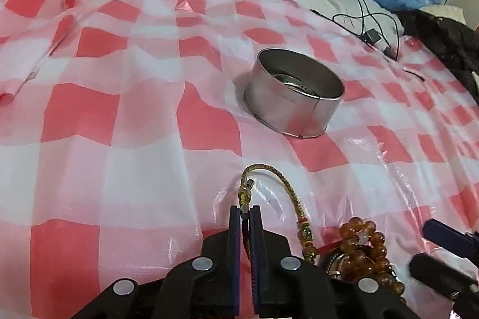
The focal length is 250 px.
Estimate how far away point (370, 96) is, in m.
0.318
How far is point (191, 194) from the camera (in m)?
0.138
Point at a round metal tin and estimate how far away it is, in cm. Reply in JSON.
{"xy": [293, 92], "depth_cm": 21.1}
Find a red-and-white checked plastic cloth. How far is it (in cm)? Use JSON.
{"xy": [78, 150], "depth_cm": 13.4}
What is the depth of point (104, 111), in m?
0.160
